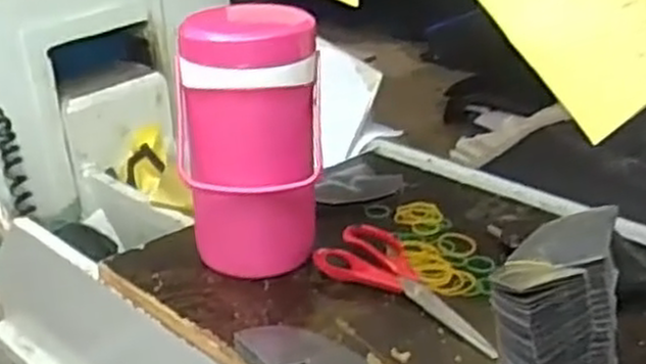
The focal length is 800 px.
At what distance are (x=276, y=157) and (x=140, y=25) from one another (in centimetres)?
51.1

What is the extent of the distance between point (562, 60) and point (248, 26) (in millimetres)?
331

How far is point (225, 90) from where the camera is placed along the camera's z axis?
2.320ft

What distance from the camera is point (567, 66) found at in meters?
0.826

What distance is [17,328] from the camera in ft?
3.469

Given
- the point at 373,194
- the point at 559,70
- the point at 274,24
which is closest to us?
the point at 274,24

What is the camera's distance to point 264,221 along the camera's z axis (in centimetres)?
73.0

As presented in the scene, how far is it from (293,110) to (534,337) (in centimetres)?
33.4

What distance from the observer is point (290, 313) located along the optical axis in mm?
707

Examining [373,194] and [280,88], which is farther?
[373,194]

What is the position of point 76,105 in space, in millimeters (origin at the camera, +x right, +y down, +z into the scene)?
(-334, -103, 1066)

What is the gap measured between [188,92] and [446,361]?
0.321m

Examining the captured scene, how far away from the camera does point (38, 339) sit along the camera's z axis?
1.040m

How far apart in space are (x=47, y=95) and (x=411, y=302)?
59.5 centimetres

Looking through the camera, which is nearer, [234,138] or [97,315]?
[234,138]

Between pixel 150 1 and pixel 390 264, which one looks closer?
pixel 390 264

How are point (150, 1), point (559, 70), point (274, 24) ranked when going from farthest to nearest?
point (150, 1) → point (559, 70) → point (274, 24)

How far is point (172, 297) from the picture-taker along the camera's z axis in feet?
2.387

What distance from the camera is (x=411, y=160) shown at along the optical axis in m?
1.048

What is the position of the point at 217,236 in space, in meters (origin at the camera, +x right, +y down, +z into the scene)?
(-0.099, 0.051, 0.743)

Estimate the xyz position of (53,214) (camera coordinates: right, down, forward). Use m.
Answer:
(-0.372, 0.044, 1.078)

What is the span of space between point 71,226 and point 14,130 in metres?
0.148

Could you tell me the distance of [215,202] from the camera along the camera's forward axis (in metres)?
0.726
